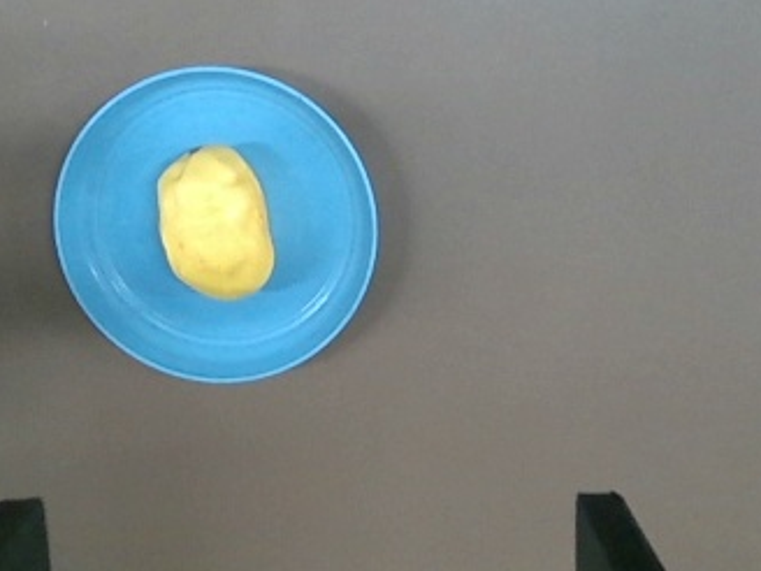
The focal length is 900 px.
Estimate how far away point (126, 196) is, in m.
0.55
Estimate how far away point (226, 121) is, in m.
0.54
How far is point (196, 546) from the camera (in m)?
0.61
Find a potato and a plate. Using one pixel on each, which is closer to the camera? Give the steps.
Potato: at (214, 210), depth: about 50.6 cm
Plate: at (193, 337), depth: about 57.1 cm
Depths: 50.6 < 57.1
Closer to the camera: potato
